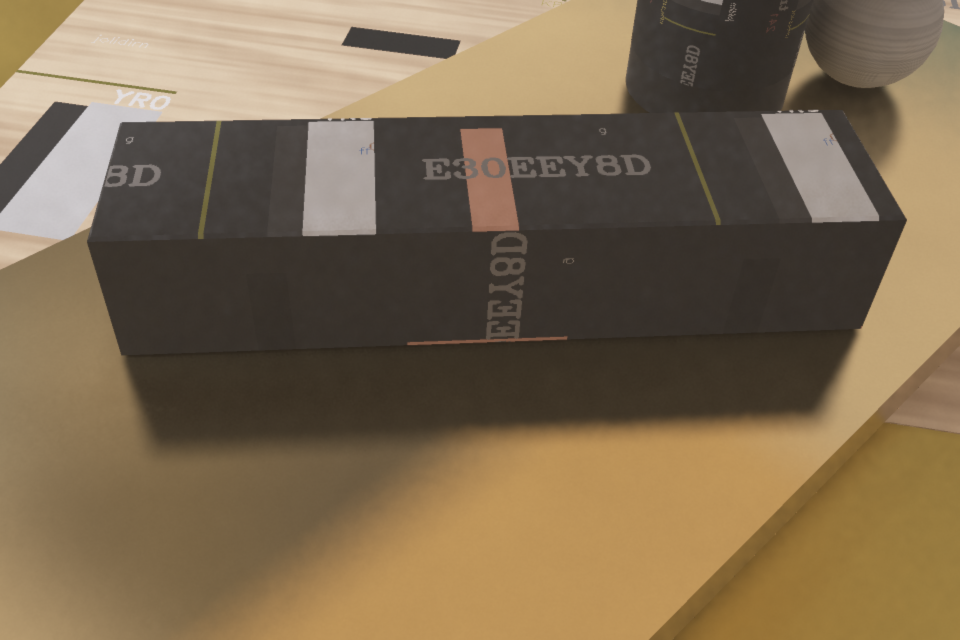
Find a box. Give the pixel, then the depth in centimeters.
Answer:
(487, 229), 23.3 centimeters

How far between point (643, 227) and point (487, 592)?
0.290 feet

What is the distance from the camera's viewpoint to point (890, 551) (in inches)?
9.39

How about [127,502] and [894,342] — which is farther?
[894,342]

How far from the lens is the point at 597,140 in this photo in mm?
258

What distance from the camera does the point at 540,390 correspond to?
0.249 metres

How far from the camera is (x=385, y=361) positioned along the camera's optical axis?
254mm

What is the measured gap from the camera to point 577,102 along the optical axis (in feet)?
1.111

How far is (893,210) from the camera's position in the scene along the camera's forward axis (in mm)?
243

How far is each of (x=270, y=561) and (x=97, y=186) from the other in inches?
6.36

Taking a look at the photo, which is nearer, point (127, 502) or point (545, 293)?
point (127, 502)

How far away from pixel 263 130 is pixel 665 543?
0.137m

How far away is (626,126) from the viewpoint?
0.263 m

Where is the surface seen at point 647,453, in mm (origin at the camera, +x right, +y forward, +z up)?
(38, 237, -31)

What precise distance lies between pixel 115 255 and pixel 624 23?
220mm

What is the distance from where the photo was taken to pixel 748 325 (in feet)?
0.861

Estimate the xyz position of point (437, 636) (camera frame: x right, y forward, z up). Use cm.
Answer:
(-0.8, 20.3, -6.2)
